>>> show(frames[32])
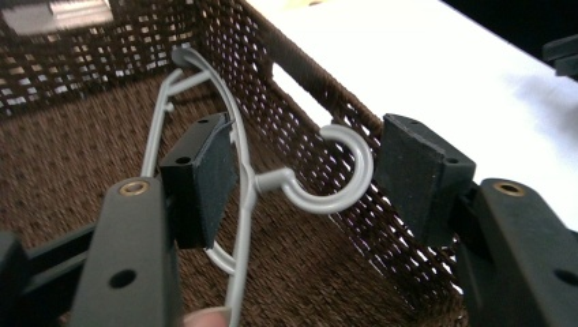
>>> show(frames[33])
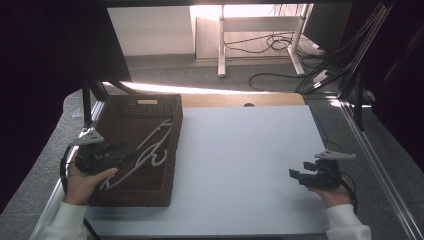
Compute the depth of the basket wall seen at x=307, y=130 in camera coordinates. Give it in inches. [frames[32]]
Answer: ~10.1 inches
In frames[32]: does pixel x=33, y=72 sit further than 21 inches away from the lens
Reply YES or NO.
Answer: NO
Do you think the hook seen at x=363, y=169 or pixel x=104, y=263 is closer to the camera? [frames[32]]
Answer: pixel x=104, y=263
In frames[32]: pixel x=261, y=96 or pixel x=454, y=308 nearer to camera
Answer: pixel x=454, y=308
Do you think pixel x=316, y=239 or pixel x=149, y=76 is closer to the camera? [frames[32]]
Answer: pixel x=316, y=239
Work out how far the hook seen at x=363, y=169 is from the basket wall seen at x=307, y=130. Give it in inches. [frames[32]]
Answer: ~2.6 inches
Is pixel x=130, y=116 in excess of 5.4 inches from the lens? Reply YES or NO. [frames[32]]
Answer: YES
